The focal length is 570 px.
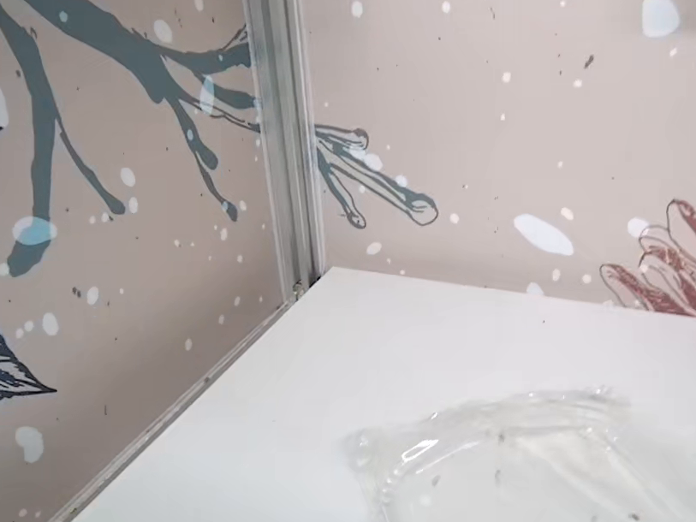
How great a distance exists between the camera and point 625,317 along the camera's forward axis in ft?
1.689

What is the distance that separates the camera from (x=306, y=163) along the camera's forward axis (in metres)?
0.651

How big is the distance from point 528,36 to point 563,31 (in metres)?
0.031

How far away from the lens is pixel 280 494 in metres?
0.360

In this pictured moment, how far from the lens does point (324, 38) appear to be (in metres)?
0.608

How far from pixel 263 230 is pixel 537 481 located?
0.397 meters

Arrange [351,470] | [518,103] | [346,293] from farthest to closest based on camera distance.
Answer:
[346,293], [518,103], [351,470]

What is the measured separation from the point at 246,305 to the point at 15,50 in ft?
1.009

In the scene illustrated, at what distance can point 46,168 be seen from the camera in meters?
0.410

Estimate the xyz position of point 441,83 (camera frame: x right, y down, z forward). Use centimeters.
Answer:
(9.5, -16.0, 57.7)

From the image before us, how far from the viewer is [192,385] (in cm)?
55.5

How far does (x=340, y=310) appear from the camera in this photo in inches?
22.39

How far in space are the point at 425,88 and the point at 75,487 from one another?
1.466 ft

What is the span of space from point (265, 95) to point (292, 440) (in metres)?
0.348

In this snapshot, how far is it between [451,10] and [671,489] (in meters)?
0.425

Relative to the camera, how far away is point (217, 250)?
575mm

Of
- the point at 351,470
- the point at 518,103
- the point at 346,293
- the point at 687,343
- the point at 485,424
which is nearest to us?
the point at 351,470

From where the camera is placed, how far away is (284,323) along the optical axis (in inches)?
21.79

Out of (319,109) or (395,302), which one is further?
(319,109)

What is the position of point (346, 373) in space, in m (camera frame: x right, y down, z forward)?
(0.001, 0.088, 0.472)

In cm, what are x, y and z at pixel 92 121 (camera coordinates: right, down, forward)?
(-17.6, -8.9, 44.1)

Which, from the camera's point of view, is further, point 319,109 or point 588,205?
point 319,109

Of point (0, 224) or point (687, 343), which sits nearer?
point (0, 224)
